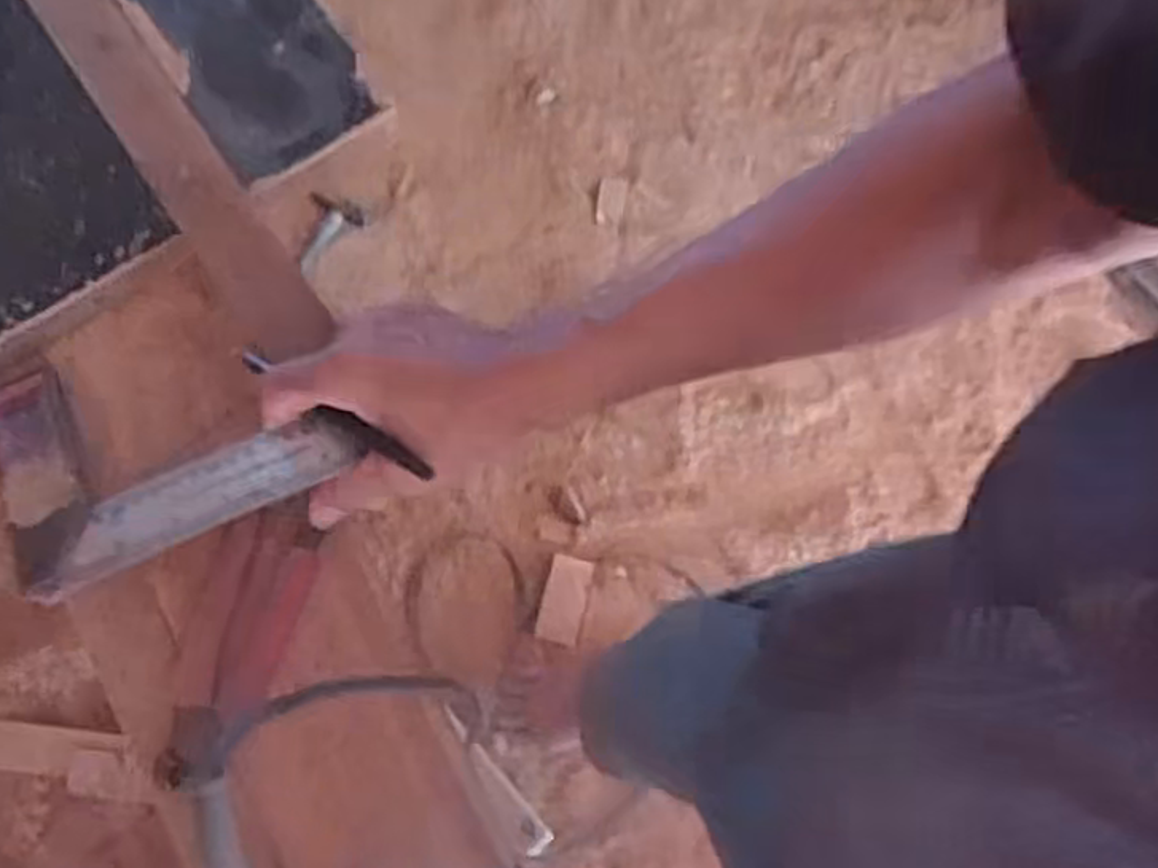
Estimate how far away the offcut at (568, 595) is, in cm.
132.6
